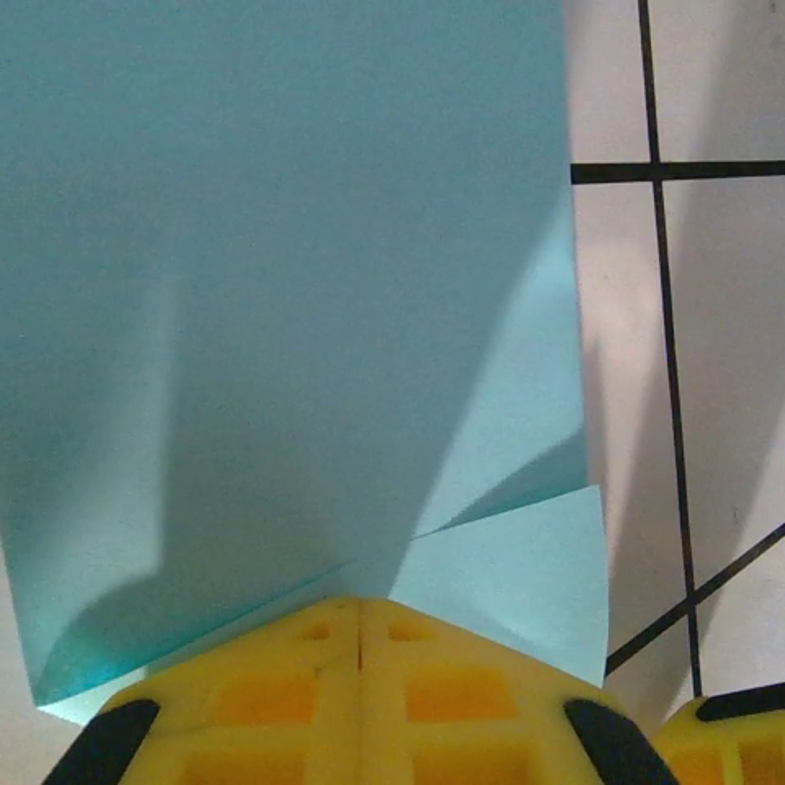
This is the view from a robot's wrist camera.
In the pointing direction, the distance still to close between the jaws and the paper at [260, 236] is 0.7 inches.
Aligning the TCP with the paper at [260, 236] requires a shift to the left.
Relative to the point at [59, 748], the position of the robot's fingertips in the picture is higher.
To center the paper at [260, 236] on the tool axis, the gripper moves 0.5 inches left and 2.1 inches up.
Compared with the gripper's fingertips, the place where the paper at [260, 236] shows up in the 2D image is higher.
